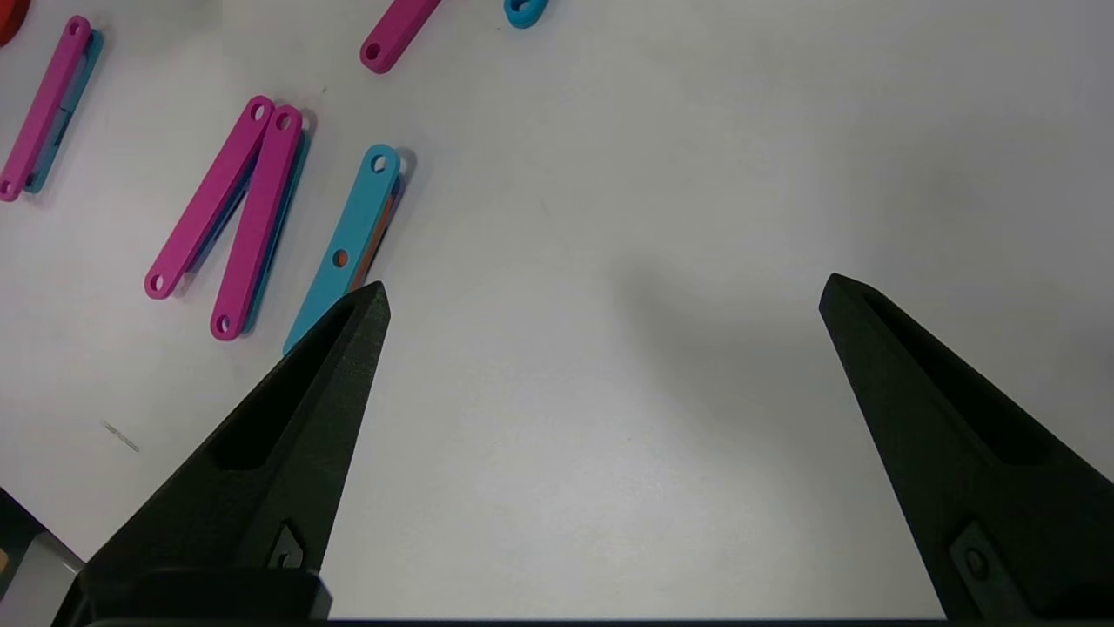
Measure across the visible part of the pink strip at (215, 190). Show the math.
Actual span ≈ 12.9 cm
Edges: (152, 298), (269, 99)
Span in the image = √((269 − 152)² + (298 − 99)²) = 231 px
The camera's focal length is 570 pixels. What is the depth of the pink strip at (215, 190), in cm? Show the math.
Depth = focal length × actual span ÷ span in the image = 570 × 12.9 ÷ 231 = 31.8 cm
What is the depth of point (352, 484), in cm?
27.3
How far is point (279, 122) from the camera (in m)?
0.30
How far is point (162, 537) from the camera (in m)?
0.07
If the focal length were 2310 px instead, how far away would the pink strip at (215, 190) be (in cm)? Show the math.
Depth = focal length × actual span ÷ span in the image = 2310 × 12.9 ÷ 231 = 129.0 cm
